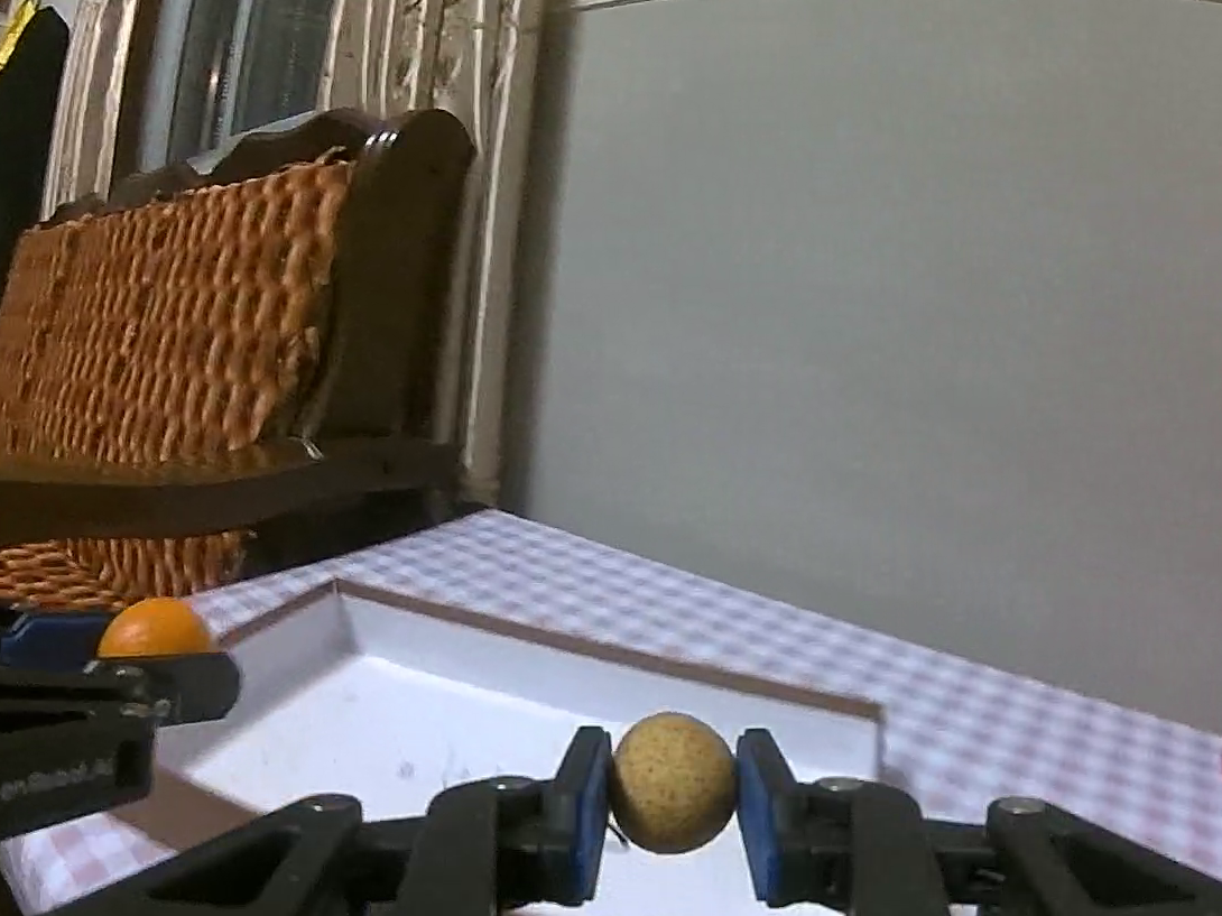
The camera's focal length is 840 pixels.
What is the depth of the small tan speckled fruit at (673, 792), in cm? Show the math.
Real size ≈ 2.3 cm
Endpoints: (673, 712), (673, 852)
Apparent size = 852 − 712 = 140 px
Depth = focal length × real size ÷ apparent size = 840 × 2.3 ÷ 140 = 13.8 cm
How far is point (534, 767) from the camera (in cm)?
40.4
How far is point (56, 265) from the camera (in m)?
1.266
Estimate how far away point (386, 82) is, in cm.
79.2
